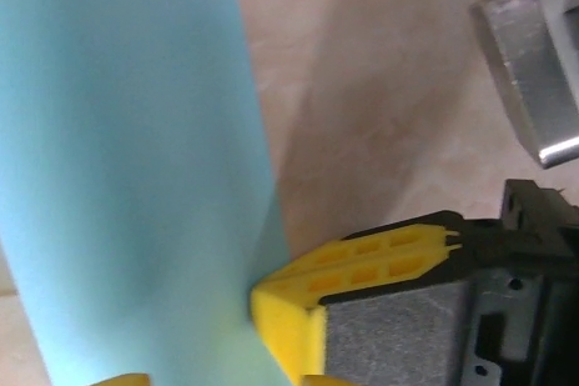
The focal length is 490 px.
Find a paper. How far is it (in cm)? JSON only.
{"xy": [106, 109], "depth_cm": 12.9}
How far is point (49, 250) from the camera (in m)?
0.127
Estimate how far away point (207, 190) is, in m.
0.150
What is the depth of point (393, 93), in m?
0.185
